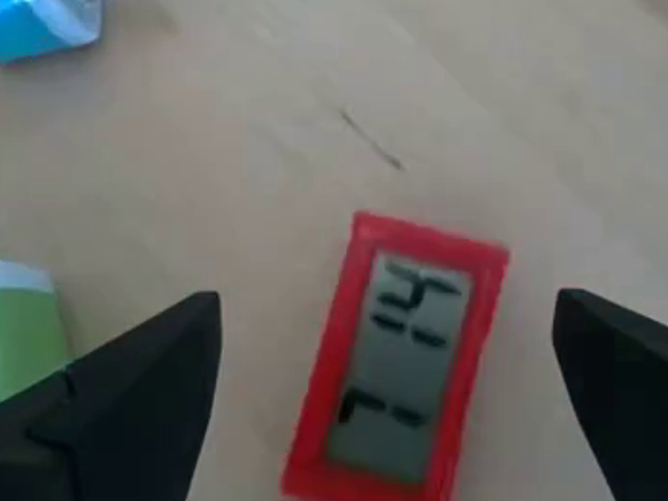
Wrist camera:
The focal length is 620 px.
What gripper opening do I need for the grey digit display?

0.8 inches

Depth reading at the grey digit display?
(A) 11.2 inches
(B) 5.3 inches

B

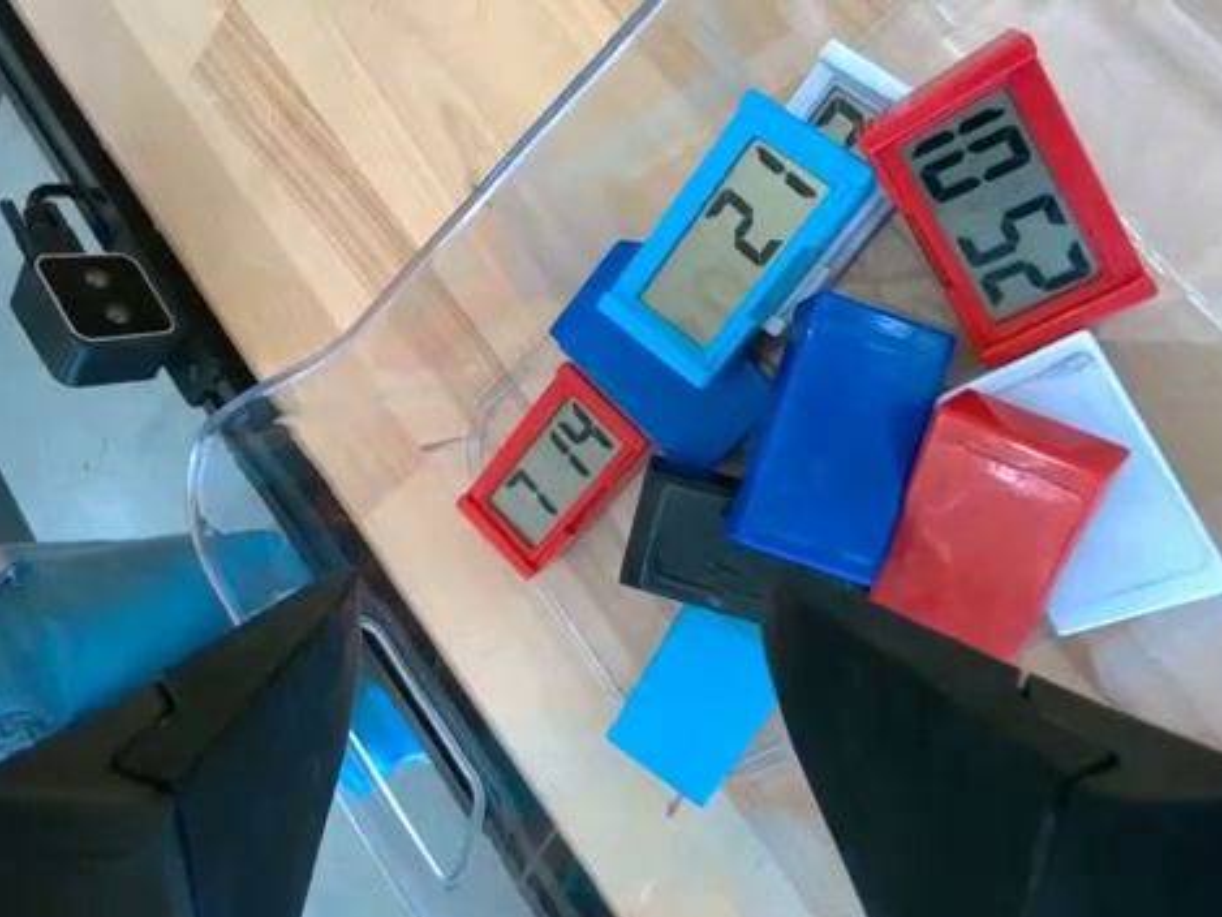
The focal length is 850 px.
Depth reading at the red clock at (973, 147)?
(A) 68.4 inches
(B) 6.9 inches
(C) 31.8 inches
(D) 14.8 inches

B

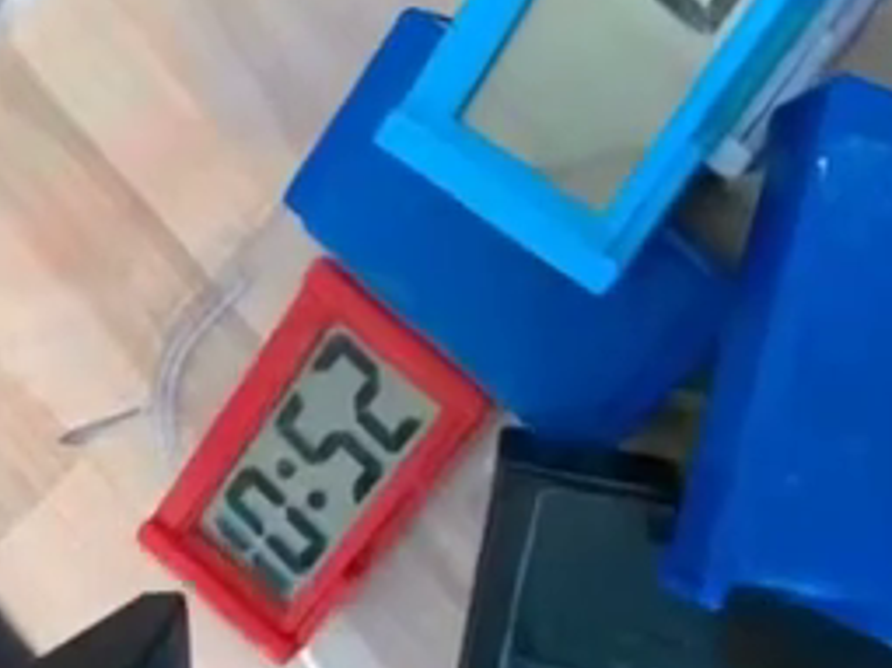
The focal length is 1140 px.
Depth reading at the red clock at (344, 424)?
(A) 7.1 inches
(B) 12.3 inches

A

